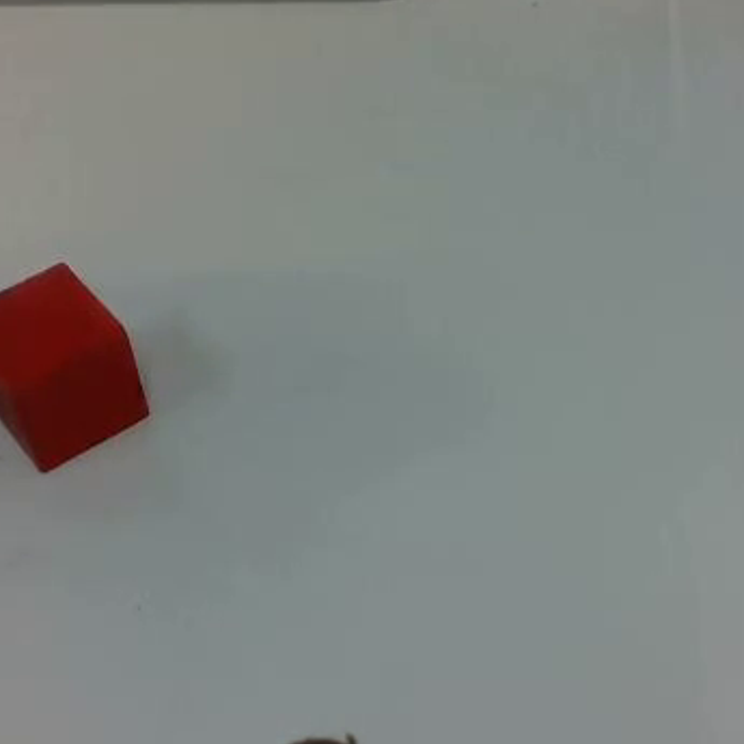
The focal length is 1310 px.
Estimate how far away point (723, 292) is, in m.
0.56
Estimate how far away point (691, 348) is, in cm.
54.3
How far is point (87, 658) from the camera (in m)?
0.46
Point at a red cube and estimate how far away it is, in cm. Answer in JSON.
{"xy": [52, 361], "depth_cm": 48.5}
